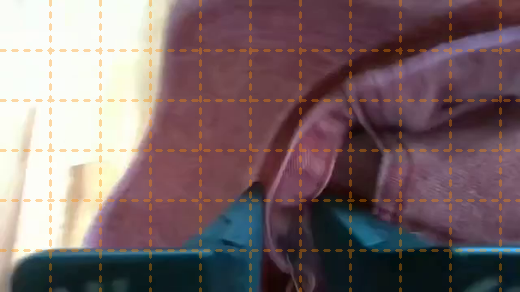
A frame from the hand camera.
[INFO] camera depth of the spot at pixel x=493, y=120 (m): 0.092
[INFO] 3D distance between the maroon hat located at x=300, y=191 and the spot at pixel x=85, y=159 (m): 0.163
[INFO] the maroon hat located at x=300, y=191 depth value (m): 0.096
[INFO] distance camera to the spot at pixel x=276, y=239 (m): 0.097
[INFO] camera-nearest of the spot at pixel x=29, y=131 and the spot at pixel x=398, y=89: spot at pixel x=398, y=89
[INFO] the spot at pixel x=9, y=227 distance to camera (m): 0.188
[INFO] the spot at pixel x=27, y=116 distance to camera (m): 0.214
